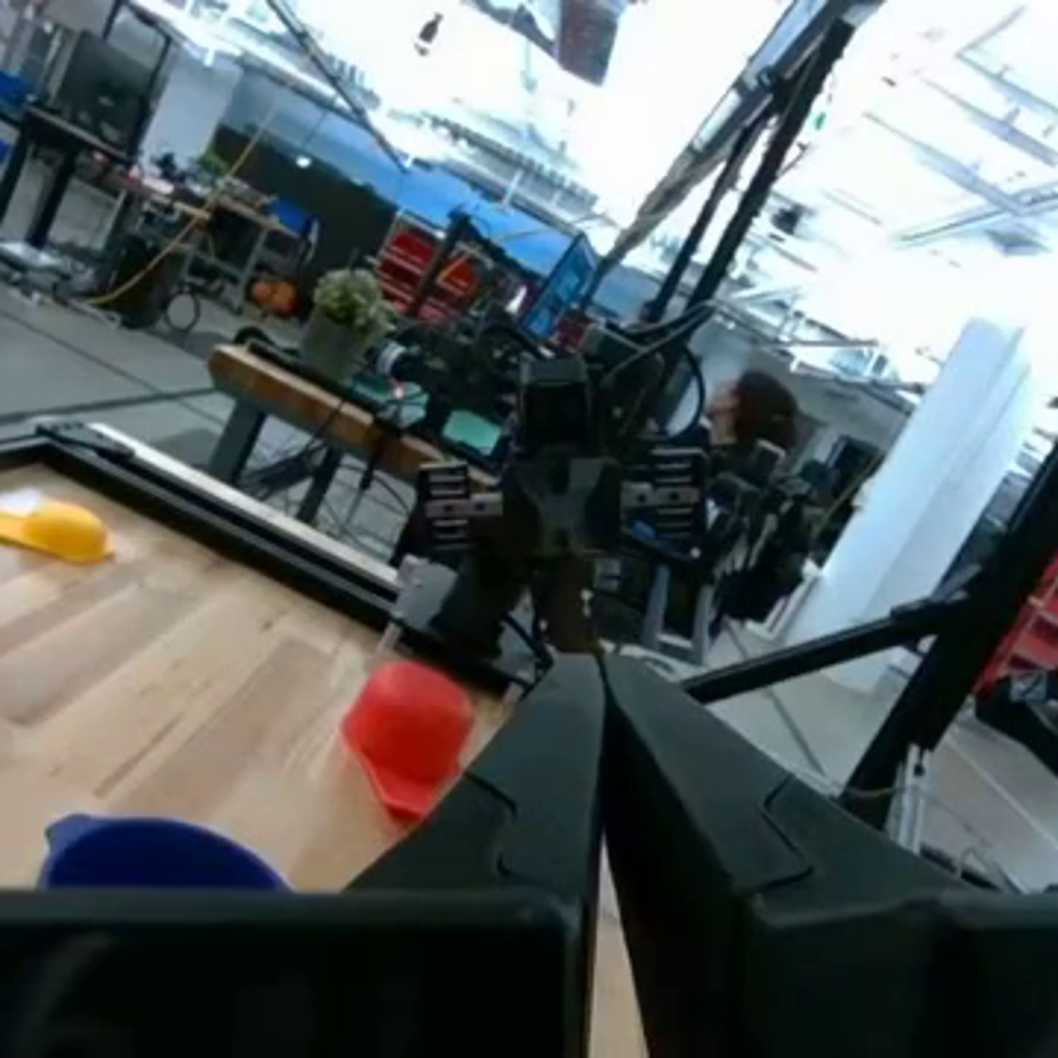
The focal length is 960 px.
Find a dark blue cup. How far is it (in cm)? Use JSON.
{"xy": [133, 850], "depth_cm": 32.2}
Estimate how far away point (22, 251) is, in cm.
525.8
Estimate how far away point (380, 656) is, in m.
0.733
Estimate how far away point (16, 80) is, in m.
4.969
